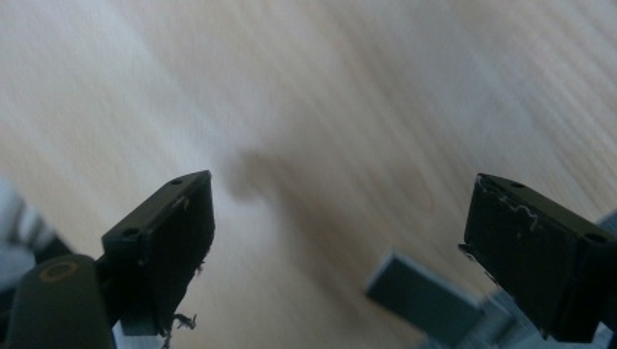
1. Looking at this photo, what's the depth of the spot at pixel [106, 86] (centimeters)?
11.7 centimeters.
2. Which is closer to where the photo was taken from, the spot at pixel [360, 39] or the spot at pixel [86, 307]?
The spot at pixel [86, 307].
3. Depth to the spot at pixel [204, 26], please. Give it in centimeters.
11.2 centimeters.
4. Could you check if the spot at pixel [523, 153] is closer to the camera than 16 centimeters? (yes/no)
Yes.
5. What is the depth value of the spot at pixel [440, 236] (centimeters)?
12.4 centimeters.
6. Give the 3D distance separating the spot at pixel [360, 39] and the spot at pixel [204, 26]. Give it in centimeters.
5.5 centimeters.
